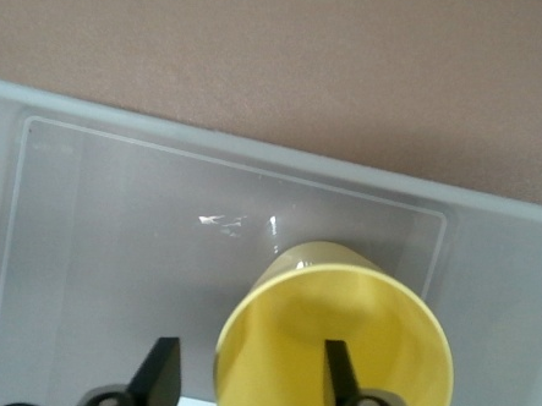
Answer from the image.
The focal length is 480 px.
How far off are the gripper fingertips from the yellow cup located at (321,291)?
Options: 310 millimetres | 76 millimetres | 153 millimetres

76 millimetres

